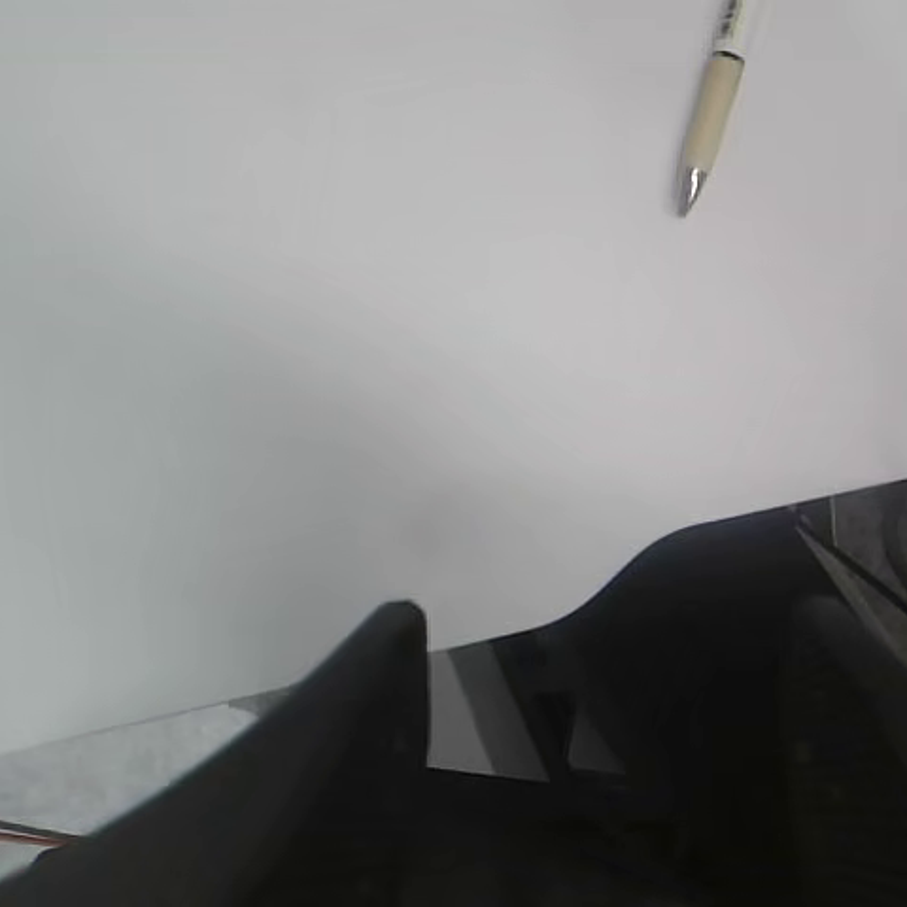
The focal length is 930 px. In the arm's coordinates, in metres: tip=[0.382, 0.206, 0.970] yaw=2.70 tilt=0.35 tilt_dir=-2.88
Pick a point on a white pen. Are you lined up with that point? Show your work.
White pen: pixel (724, 70)
Spot straight below the gripper: (439, 433)
Gap right in the image ≈ 0.098 m
Gap up in the image ≈ 0.121 m
Image right, in the arm's axes = (cos(yaw), sin(yaw)) = (cos(2.70), sin(2.70)) = (-0.904, 0.427)
Image up, in the arm's axes = (-sin(yaw), cos(yaw)) = (-0.427, -0.904)
Move = gap right × image right + gap up × image up = 0.098 × (-0.904, 0.427) + 0.121 × (-0.427, -0.904) = (-0.140, -0.068) m
Target = tip + move = (0.382, 0.206) + (-0.140, -0.068) = (0.242, 0.138) m
Length of the move = √((-0.140)² + (-0.068)²) = 0.156 m
Lined up (within 0.02 m)? 0.156 ≥ 0.02, so no
